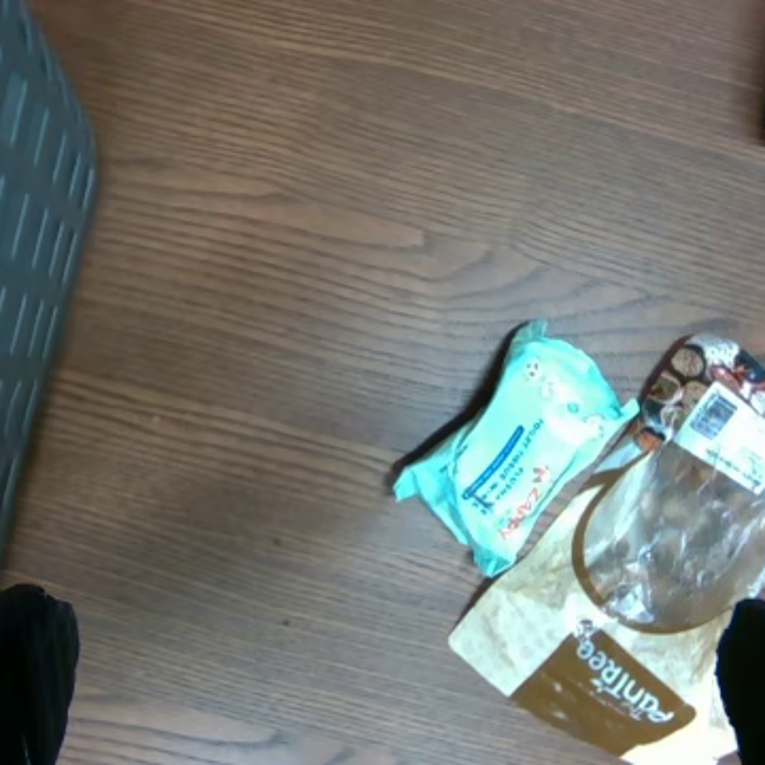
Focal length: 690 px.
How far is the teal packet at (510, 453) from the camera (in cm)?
36.5
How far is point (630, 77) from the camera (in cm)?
39.9
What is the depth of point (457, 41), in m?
0.393
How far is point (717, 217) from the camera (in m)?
0.400
